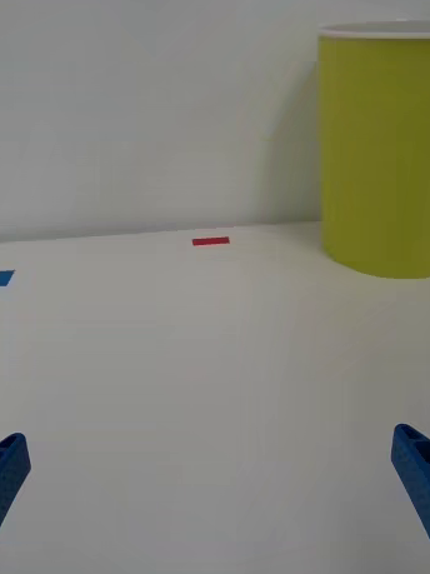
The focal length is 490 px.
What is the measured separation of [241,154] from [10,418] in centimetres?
41.0

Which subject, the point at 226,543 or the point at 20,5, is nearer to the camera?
the point at 226,543

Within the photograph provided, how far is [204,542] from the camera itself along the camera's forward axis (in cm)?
26.9

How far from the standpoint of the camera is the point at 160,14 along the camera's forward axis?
533mm

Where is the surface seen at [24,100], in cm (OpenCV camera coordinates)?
(-21.8, -21.3, 56.7)

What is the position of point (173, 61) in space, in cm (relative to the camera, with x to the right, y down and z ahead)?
(-4.7, -25.2, 55.7)

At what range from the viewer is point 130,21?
53.5cm

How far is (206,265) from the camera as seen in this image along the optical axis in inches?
22.01

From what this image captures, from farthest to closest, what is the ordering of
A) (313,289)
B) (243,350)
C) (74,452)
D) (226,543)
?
(313,289), (243,350), (74,452), (226,543)

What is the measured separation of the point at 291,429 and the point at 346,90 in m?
0.304

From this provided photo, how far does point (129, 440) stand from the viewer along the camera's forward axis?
13.15 inches

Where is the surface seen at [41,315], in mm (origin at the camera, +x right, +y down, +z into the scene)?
(-170, 28, 479)

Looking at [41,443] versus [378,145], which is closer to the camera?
[41,443]

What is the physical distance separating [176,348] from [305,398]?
0.122 metres

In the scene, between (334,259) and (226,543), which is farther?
(334,259)

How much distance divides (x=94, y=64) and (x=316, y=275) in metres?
0.340

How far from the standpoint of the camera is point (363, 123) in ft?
1.476

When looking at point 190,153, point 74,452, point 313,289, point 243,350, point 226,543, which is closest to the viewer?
point 226,543

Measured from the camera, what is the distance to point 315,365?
398 mm

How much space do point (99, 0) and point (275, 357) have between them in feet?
1.362

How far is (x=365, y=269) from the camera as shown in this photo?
527mm

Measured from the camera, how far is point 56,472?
1.025 ft

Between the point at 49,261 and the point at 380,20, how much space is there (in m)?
0.464
